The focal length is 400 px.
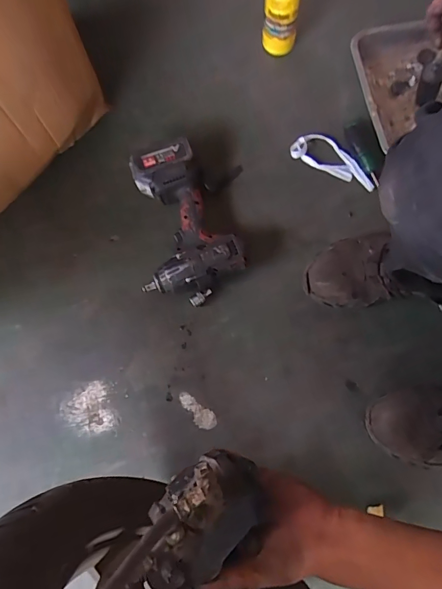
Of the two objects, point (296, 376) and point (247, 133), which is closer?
point (296, 376)

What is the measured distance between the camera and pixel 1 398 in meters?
0.660

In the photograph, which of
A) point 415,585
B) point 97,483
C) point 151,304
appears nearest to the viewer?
point 415,585

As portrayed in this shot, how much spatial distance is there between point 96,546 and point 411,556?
0.326 metres

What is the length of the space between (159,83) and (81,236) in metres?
0.428

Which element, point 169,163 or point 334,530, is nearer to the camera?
point 334,530

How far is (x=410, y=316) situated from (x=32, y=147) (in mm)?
682

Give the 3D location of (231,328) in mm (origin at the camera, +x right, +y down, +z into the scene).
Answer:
(19, 59, 679)

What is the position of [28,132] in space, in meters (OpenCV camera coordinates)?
(-0.306, -0.258, 0.632)

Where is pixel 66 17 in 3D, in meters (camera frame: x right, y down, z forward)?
(-0.226, -0.404, 0.579)

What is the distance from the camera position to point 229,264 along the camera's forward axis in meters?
0.648

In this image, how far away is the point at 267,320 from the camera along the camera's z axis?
67.9 centimetres

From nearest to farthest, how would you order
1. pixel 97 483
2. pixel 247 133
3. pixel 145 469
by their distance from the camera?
pixel 97 483, pixel 145 469, pixel 247 133

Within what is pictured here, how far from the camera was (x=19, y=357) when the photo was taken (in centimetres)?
67.4

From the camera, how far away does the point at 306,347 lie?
664 millimetres

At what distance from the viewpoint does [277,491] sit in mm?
370

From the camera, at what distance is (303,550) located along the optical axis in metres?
0.334

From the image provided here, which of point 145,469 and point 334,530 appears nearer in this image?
point 334,530

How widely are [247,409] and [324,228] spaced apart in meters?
0.343

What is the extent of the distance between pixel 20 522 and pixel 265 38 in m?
0.865

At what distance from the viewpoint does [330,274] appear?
639 millimetres

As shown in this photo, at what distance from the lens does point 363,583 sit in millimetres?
326

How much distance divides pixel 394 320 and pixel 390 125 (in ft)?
1.240
